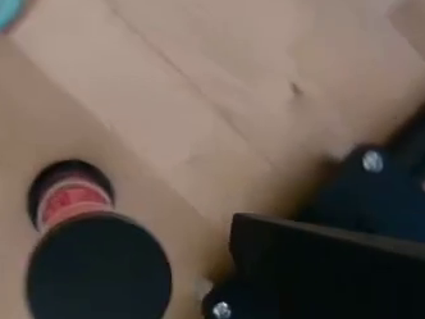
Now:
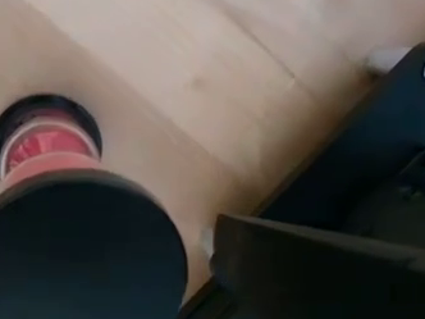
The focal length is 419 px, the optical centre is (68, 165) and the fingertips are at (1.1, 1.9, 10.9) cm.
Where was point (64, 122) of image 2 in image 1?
[88, 182]
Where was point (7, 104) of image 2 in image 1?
[44, 166]
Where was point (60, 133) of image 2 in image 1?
[85, 190]
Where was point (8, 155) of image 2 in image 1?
[45, 205]
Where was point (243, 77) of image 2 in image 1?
[229, 159]
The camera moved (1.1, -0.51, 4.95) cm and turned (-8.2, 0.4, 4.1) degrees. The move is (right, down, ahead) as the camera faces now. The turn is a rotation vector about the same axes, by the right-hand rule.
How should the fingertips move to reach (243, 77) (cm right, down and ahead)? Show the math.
Match in image 1: (229, 159)
Lens distortion: small
Corrected for the turn = (229, 159) rotated by (8.2, -0.4, -4.1) degrees = (225, 87)
Disparity in x = 225 − 243 = -18 px
Pixels from centre = 225 − 68 = 157 px
Depth = (focal length × move right − pixels from centre × move ahead) / disparity = (419 × 1.1 − 157 × 4.95) / (-18) = (460.9 − 777.15) / (-18) = -316.25 / (-18) = 17.6 cm
Right of the camera = (x − centre x) × depth / focal length = (243 − 68) × 17.6 / 419 = 7.4 cm
Down from the camera = (y − centre y) × depth / focal length = (77 − 165) × 17.6 / 419 = -3.7 cm
Offset = (right, down, depth) − fingertips = (7.4, -3.7, 17.6) − (1.1, 1.9, 10.9) = (6.3, -5.6, 6.7) cm
Between the fingers? no
